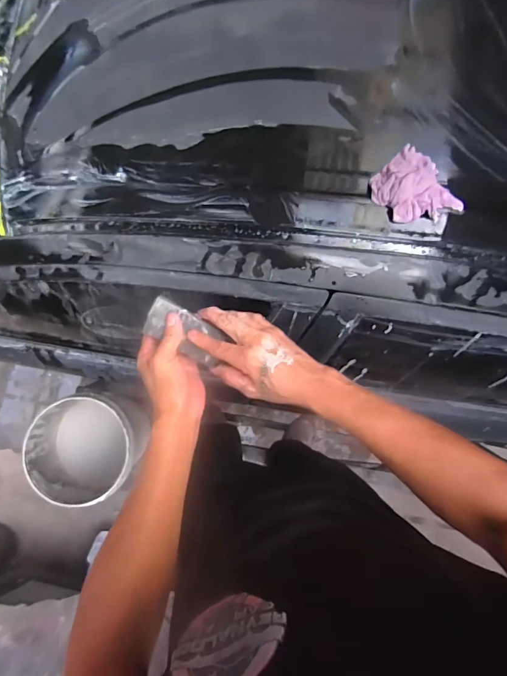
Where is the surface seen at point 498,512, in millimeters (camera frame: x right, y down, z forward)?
(220, 155, 362)

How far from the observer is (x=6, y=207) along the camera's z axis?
61.1 cm

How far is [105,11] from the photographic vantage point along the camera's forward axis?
0.598 meters

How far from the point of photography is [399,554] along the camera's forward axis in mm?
363

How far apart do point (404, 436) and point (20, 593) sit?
1653 millimetres

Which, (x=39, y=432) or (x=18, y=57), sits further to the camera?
(x=39, y=432)

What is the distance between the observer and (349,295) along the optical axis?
0.597 m

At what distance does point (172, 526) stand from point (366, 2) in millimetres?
796

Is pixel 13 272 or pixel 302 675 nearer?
pixel 302 675

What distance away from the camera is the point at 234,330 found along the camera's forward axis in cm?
45.1

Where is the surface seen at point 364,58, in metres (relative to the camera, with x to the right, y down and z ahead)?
(0.176, -0.451, 0.568)

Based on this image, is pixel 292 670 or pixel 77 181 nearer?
pixel 292 670

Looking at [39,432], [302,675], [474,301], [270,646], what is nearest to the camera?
[270,646]

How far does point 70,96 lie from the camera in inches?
22.92

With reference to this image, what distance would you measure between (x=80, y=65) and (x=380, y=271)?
62.3cm

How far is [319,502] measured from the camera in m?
0.421

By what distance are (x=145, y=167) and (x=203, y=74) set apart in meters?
0.179

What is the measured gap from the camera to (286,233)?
1.899ft

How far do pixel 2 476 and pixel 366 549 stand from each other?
6.296 ft

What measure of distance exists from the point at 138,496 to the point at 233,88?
61.1 cm

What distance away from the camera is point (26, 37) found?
0.620m

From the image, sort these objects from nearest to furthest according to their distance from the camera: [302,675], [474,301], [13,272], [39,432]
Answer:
[302,675], [474,301], [13,272], [39,432]

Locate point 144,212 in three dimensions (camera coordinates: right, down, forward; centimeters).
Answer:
(-18.3, -21.2, 58.3)
